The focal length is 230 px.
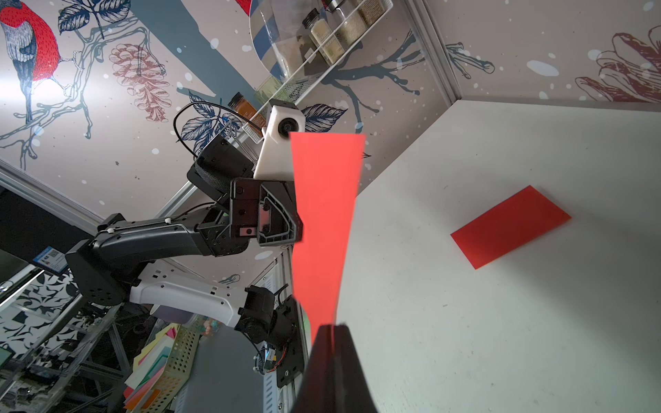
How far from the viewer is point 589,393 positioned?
0.24m

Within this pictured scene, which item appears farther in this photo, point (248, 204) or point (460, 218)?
point (460, 218)

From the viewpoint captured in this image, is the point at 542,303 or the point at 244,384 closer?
the point at 542,303

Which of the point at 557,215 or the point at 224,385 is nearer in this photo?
the point at 557,215

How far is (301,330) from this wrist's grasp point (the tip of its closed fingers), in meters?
0.51

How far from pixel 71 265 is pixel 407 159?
2.432 ft

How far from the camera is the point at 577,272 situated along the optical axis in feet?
0.98

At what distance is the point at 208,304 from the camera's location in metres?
0.45

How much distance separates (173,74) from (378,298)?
70.4cm

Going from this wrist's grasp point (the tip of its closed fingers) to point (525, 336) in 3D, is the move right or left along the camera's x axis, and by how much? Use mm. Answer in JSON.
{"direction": "right", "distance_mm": 245}

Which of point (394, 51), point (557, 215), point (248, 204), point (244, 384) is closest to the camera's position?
point (248, 204)

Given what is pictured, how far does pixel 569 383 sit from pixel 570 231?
18.6 cm

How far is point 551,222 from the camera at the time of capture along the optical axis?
34.5 centimetres

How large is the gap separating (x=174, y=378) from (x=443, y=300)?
0.81 metres

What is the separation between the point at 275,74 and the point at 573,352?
665mm

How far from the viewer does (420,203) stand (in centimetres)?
55.1

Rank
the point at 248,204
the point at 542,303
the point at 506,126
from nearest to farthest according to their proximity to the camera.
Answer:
the point at 248,204 < the point at 542,303 < the point at 506,126

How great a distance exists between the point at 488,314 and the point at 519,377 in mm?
73

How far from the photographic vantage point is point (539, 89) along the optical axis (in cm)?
52.6

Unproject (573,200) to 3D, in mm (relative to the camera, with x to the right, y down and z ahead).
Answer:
(366, -5, 351)

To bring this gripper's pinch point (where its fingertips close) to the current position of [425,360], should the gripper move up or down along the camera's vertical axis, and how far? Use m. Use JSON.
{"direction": "down", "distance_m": 0.170}

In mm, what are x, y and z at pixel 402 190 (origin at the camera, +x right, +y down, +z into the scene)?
(191, -35, 627)

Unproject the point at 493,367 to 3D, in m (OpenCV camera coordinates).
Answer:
(0.207, 0.195, 0.296)

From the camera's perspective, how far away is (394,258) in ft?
1.66

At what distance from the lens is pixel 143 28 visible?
1.775ft

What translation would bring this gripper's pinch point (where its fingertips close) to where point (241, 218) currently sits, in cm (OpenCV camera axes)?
(-9.9, -3.6, 16.0)

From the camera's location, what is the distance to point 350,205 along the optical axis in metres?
0.08
